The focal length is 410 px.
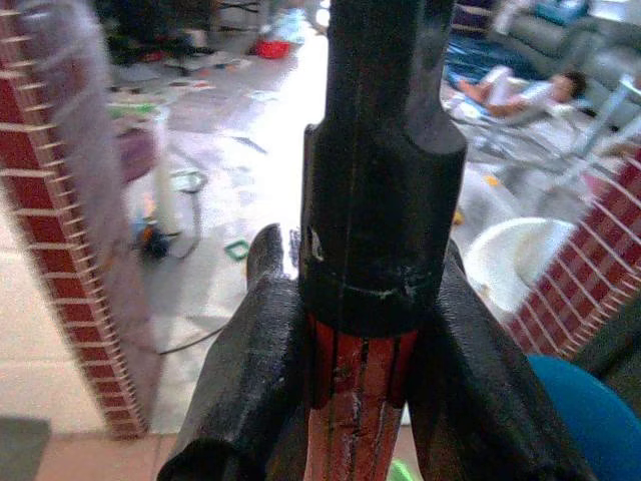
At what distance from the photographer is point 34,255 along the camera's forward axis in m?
0.484

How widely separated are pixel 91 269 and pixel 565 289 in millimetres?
878

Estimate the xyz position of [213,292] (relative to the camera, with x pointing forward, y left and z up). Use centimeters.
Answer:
(111.9, 30.1, -14.1)

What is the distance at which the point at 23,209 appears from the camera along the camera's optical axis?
0.436m

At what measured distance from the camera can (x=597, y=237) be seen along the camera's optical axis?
0.785m

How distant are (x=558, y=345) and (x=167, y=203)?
3.430ft

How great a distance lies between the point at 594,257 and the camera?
2.596 feet

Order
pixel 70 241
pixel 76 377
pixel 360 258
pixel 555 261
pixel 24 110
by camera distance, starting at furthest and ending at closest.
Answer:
pixel 555 261
pixel 76 377
pixel 70 241
pixel 24 110
pixel 360 258

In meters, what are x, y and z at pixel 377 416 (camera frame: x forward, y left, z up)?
(0.074, -0.010, -0.032)

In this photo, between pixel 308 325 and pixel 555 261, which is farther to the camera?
pixel 555 261

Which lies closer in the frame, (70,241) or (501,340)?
(501,340)

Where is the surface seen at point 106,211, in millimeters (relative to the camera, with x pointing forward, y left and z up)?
(557, 297, 39)

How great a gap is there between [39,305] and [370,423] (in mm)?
623

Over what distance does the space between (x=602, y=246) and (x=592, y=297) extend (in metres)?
0.101

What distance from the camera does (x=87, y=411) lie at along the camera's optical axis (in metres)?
0.751

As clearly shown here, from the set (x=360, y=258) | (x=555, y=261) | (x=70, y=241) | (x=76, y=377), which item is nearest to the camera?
(x=360, y=258)

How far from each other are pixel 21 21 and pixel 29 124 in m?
0.084

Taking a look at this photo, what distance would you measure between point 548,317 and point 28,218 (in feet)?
3.161

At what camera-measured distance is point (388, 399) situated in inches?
2.83

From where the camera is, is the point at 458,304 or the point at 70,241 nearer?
the point at 458,304

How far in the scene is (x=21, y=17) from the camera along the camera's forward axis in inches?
13.14

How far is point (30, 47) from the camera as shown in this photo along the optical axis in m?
0.349

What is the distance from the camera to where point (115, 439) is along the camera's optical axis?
31.87 inches
